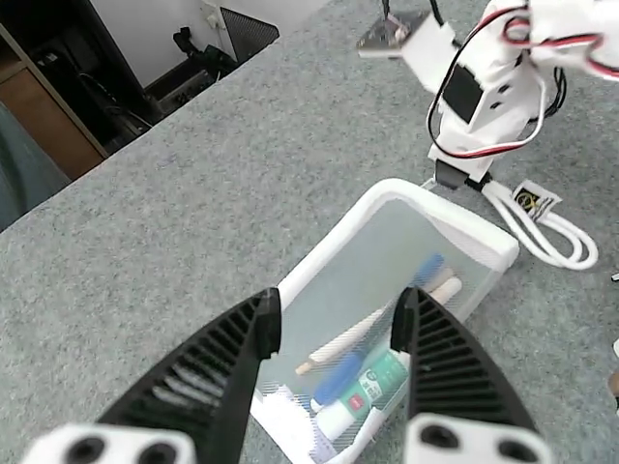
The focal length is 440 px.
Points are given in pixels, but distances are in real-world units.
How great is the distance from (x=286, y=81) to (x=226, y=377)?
0.466 metres

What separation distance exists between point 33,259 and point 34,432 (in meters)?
0.174

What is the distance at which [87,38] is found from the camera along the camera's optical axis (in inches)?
57.22

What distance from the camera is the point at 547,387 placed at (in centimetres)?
28.7

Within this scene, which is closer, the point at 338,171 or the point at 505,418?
the point at 505,418

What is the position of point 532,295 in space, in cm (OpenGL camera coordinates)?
(17.0, -4.9, -32.1)

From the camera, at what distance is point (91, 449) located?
7.2cm

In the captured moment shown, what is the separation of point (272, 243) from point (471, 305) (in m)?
0.172

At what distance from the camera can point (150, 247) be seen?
0.423 meters

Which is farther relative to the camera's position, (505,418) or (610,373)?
(610,373)

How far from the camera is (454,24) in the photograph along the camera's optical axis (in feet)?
1.652

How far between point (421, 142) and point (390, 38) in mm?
153

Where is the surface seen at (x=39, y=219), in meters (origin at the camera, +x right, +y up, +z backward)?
(-0.280, 0.008, -0.477)

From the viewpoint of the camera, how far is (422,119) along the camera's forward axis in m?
0.436

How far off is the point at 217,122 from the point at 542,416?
41.0 centimetres

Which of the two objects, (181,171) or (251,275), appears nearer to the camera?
(251,275)

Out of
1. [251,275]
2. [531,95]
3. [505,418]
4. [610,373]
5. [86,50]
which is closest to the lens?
[505,418]

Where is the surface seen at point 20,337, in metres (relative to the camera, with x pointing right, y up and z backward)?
(-0.251, -0.100, -0.399)

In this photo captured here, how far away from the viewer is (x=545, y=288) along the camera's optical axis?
1.056 feet

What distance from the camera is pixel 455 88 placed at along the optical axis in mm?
260

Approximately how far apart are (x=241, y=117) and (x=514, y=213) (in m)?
0.299

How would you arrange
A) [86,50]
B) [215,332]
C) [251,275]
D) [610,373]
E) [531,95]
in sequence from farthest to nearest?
[86,50] → [251,275] → [610,373] → [531,95] → [215,332]

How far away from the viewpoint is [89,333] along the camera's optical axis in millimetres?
386
